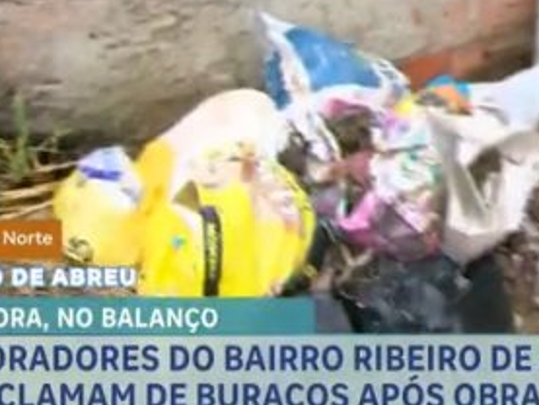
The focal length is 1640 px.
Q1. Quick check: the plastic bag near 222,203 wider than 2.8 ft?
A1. no

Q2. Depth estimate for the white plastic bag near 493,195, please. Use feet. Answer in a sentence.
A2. Looking through the camera, the white plastic bag near 493,195 is about 12.6 ft away.

